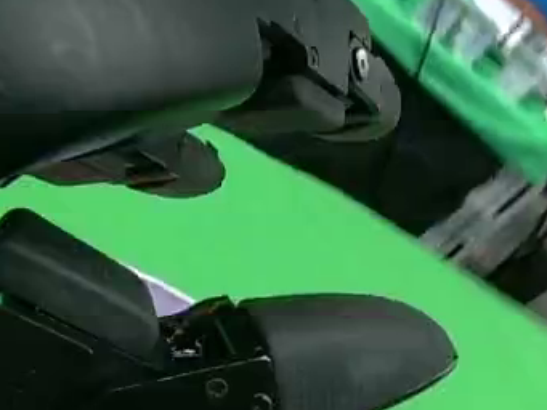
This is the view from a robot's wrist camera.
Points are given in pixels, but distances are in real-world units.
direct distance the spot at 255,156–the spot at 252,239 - 4.3 inches.
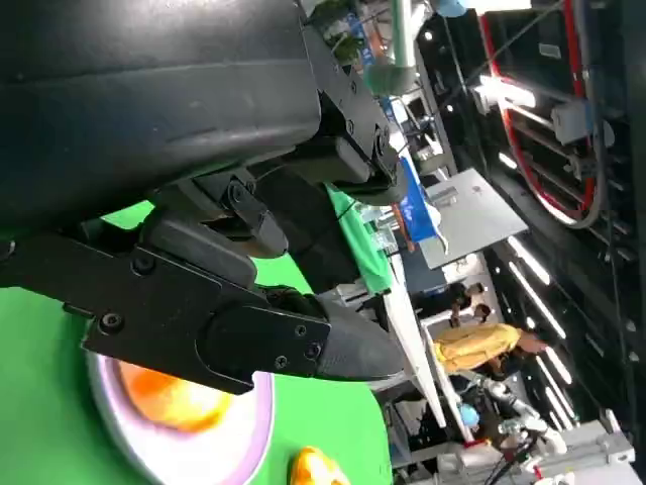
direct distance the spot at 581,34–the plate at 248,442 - 191.6 inches.
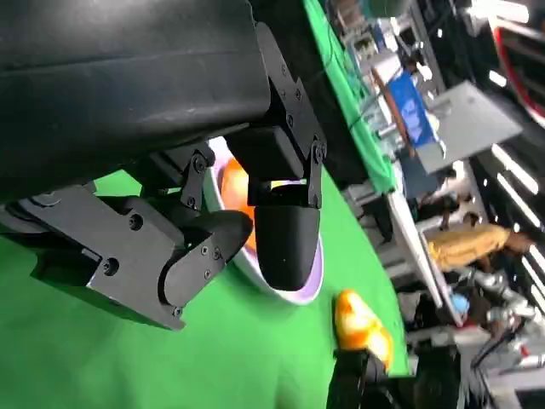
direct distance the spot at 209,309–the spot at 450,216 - 226.1 inches.
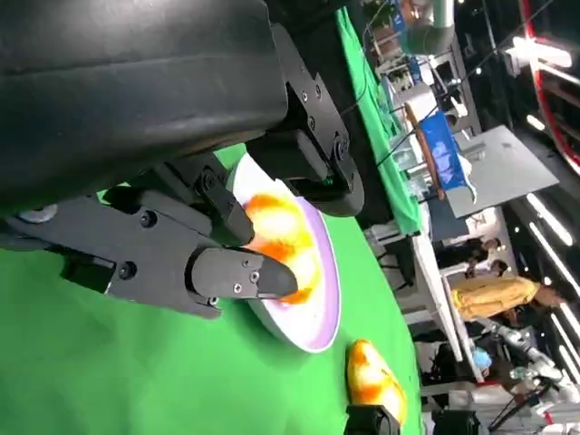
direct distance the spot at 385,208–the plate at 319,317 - 30.1 inches.
